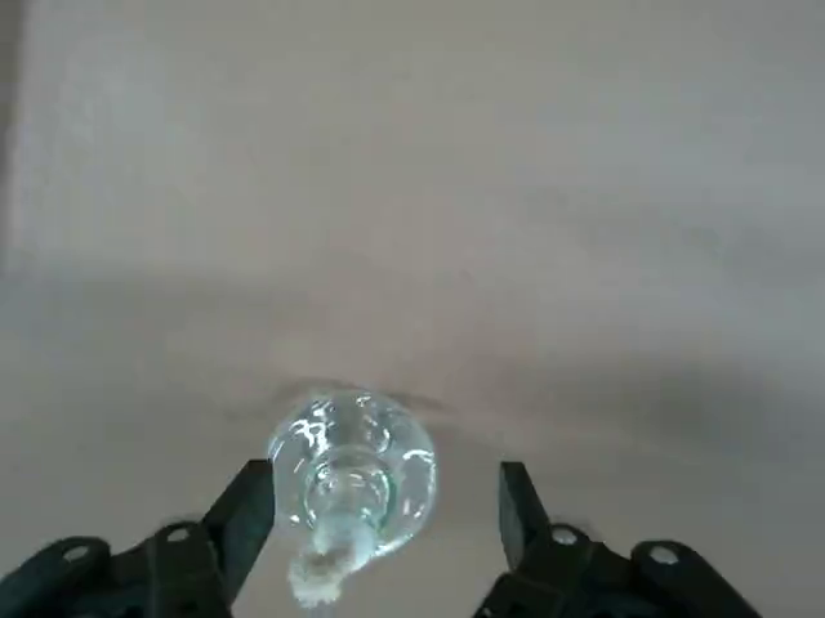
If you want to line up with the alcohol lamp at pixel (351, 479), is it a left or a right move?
left
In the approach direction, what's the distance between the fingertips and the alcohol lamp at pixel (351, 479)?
4.7 centimetres
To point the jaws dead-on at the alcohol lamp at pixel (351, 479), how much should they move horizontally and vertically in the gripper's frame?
left: 1.9 centimetres; down: 2.3 centimetres
